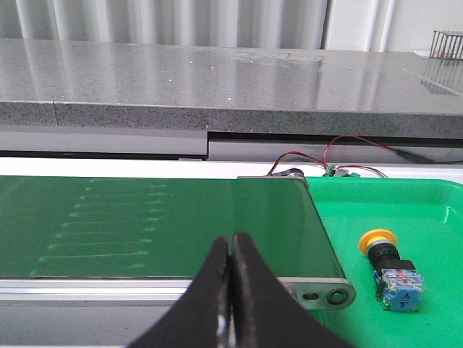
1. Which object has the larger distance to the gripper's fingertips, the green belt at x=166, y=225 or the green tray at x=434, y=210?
green tray
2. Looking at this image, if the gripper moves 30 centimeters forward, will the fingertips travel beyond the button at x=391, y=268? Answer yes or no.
yes
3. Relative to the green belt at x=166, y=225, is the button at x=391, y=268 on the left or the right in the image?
right
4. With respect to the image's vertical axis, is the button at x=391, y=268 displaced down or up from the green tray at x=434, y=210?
down
